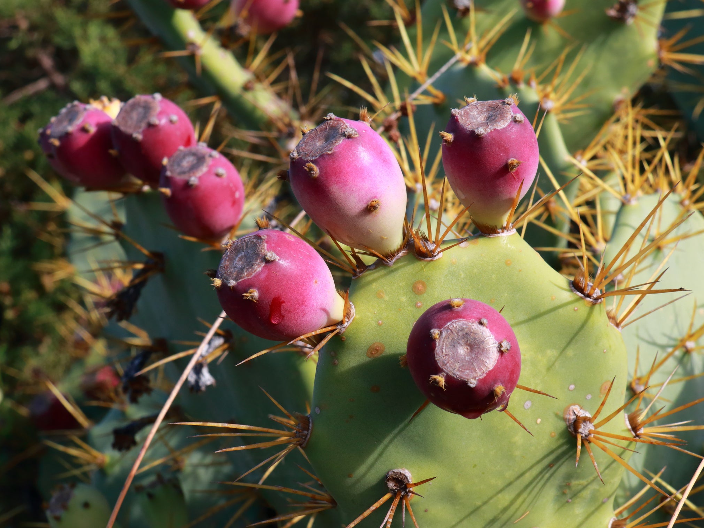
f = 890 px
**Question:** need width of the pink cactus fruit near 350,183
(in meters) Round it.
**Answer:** 0.04 m

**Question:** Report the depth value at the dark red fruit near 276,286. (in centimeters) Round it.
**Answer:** 34 cm

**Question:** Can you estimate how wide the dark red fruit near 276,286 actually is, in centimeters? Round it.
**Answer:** 4 cm

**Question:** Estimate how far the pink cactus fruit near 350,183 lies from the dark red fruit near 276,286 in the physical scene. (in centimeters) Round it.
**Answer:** 5 cm

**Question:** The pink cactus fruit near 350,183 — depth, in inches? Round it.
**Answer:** 14 in

